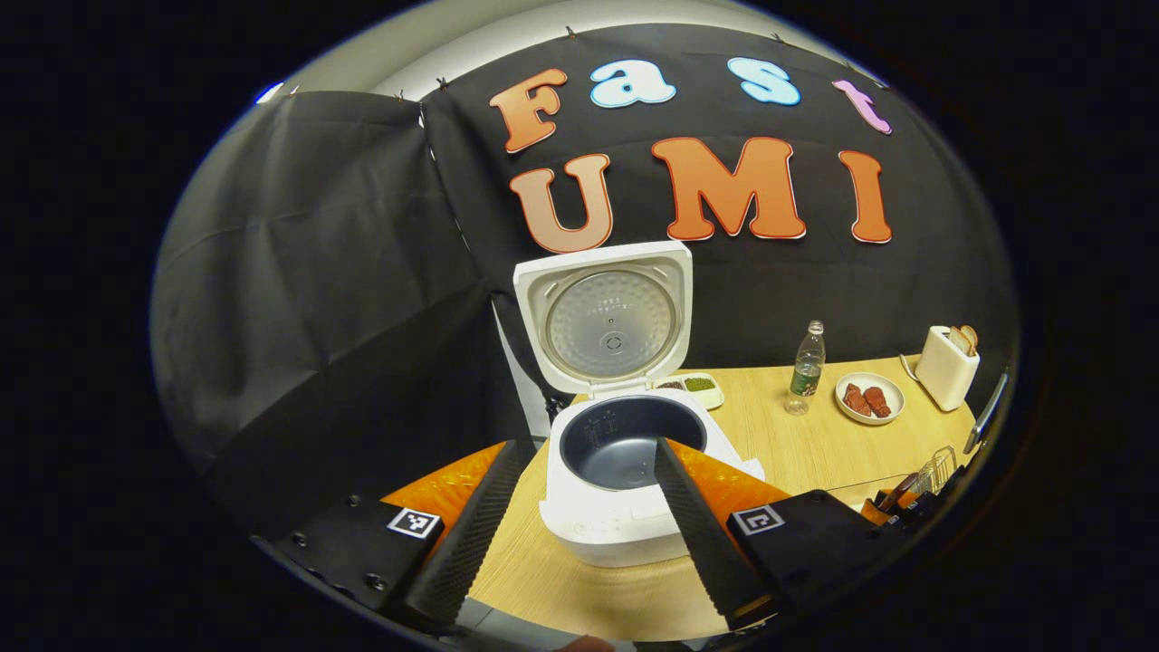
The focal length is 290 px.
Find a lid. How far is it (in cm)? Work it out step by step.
Pixel: (605, 297)
Opposite edges: (528, 332), (691, 305)
Size in pixels = √((691 − 528)² + (332 − 305)²) = 165 px
Physical size ≈ 23.3 cm
Distance = focal length × physical size ÷ size in pixels = 290 × 23.3 ÷ 165 = 41.0 cm
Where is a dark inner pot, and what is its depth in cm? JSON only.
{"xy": [609, 436], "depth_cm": 48.4}
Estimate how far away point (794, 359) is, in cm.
65.1
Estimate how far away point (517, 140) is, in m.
0.691
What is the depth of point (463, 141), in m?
0.772
